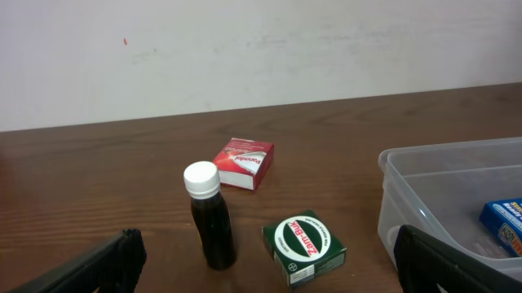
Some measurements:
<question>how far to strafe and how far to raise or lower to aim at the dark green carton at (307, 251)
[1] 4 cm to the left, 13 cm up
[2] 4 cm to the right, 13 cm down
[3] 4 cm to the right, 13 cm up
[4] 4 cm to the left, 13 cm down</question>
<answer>2</answer>
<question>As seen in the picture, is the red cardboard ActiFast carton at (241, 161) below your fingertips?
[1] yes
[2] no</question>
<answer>2</answer>
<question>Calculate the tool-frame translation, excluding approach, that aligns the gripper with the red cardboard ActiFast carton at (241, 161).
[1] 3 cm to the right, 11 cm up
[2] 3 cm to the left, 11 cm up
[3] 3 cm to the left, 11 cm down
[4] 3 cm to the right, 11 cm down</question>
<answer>3</answer>
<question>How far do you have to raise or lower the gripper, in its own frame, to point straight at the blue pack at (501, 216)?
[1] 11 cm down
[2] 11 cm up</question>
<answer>1</answer>
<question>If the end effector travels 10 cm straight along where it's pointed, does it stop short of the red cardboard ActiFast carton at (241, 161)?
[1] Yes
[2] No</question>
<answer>1</answer>
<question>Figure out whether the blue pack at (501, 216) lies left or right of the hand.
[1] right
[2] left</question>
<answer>1</answer>
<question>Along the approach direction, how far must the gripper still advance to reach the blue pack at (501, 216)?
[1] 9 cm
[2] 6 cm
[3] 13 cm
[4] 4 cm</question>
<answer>3</answer>
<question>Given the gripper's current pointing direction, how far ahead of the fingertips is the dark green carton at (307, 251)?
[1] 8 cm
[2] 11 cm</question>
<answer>2</answer>
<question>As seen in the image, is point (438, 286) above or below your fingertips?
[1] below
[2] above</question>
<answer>1</answer>
